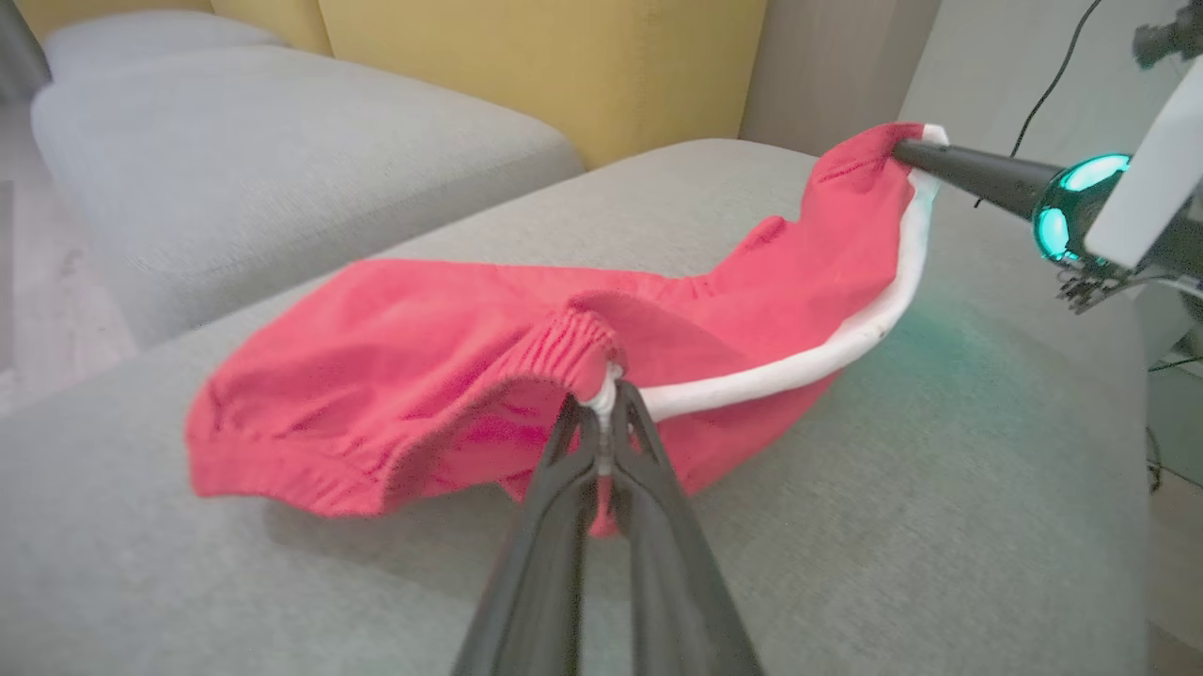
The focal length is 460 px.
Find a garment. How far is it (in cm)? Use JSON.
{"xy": [378, 405], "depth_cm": 17.8}
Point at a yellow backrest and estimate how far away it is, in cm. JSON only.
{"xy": [624, 69], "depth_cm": 62.0}
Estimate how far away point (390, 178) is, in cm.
50.5
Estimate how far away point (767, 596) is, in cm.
16.5
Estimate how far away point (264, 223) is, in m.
0.430
